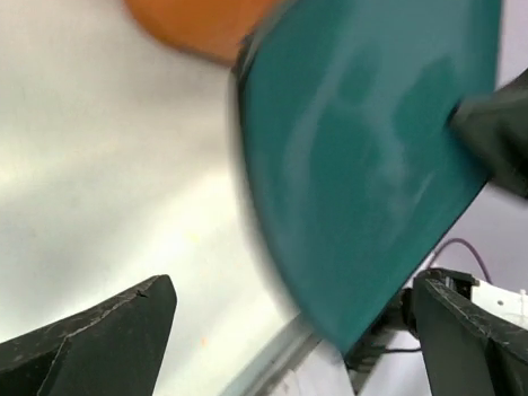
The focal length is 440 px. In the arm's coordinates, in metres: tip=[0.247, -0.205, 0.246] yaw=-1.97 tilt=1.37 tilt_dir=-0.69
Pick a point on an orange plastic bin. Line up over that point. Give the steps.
Orange plastic bin: pixel (198, 7)
Going straight down, the gripper lands at: (4, 332)
Gap right in the image ≈ 0.058 m
Gap up in the image ≈ 0.264 m
Image right, in the arm's axes = (cos(yaw), sin(yaw)) = (cos(-1.97), sin(-1.97)) = (-0.389, -0.921)
Image up, in the arm's axes = (-sin(yaw), cos(yaw)) = (0.921, -0.389)
Move = gap right × image right + gap up × image up = 0.058 × (-0.389, -0.921) + 0.264 × (0.921, -0.389) = (0.221, -0.156) m
New position = tip + move = (0.247, -0.205) + (0.221, -0.156) = (0.468, -0.361) m
Distance to move = √(0.221² + (-0.156)²) = 0.271 m
Lined up before the move (within 0.02 m)? 0.271 ≥ 0.02, so no
